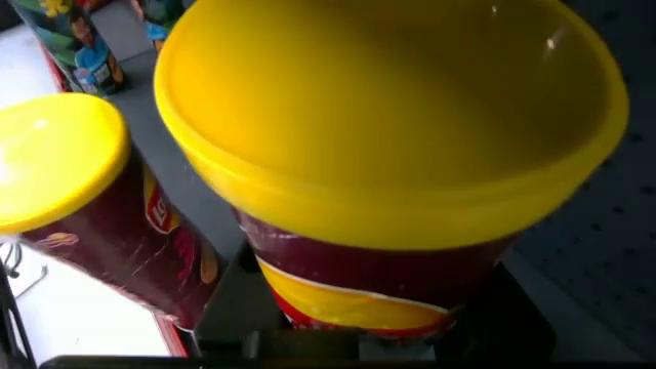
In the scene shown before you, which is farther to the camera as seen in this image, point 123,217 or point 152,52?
point 152,52

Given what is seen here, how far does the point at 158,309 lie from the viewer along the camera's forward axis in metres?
0.222

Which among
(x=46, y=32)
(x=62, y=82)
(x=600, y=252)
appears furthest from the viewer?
(x=62, y=82)

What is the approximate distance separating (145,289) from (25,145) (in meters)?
0.096

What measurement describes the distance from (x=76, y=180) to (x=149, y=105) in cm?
37.9

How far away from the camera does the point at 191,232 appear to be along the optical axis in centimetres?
20.9

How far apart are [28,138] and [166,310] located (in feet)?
0.436

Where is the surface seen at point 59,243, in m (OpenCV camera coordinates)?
(-0.107, 0.023, 0.135)

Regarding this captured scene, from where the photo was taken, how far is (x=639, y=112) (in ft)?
0.630

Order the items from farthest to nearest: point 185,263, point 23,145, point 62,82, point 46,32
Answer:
point 62,82 → point 46,32 → point 185,263 → point 23,145

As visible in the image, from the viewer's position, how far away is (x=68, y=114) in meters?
0.145

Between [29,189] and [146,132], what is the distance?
1.094 feet

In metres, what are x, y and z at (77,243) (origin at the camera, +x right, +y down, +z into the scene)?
(-0.103, 0.024, 0.139)

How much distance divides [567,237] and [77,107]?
339 millimetres

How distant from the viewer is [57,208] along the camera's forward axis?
12.4 cm

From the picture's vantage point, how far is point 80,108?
5.77 inches

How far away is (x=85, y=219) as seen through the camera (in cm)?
13.3

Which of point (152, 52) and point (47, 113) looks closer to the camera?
point (47, 113)

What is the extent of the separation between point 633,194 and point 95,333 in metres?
0.457

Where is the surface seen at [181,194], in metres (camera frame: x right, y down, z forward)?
(-0.161, 0.009, 0.374)

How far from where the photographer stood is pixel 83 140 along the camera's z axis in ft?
0.448

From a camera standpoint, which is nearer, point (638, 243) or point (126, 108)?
point (638, 243)

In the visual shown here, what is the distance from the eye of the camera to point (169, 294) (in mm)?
208
